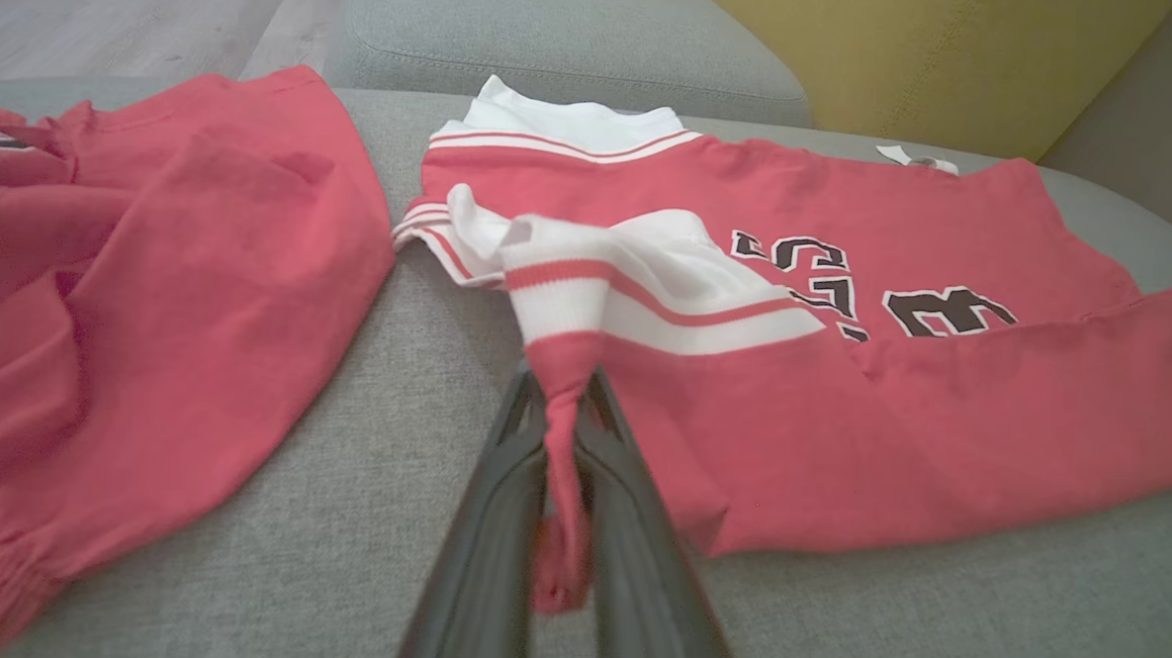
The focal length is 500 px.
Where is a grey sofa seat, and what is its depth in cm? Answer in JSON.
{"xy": [569, 14], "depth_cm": 52.6}
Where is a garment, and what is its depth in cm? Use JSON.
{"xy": [151, 247], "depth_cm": 13.0}
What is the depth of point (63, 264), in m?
0.123
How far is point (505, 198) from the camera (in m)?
0.224
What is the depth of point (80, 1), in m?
1.163
